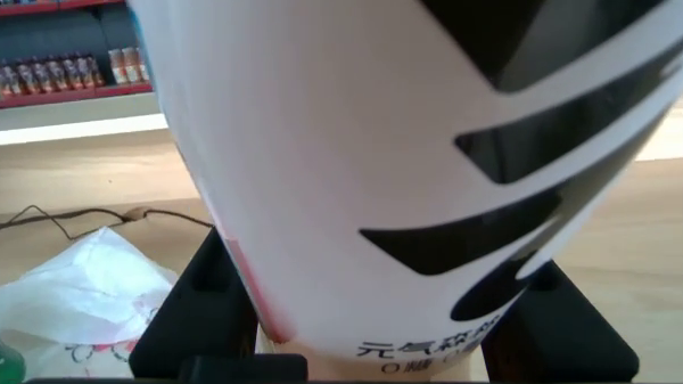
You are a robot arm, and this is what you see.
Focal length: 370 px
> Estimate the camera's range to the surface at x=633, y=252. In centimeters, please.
The surface at x=633, y=252 sits about 39.2 centimeters away.
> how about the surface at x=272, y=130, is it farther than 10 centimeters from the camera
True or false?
false
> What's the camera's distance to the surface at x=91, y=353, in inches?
Around 13.4 inches.
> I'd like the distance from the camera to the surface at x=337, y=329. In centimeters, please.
Around 6.9 centimeters.
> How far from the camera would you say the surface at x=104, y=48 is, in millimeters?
Estimated at 1857 millimeters.
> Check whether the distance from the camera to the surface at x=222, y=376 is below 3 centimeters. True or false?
false
